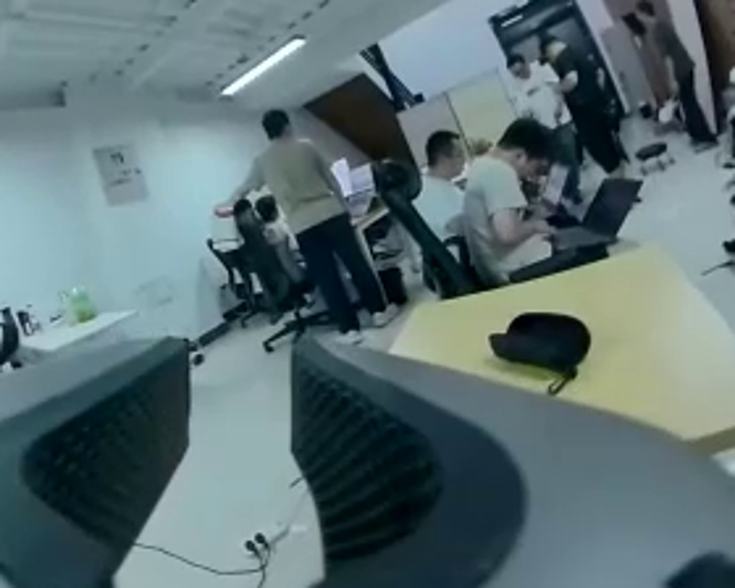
Where in the image do you see the case, and how far from the camera (in feet)? -> <539, 342>, 2 ft
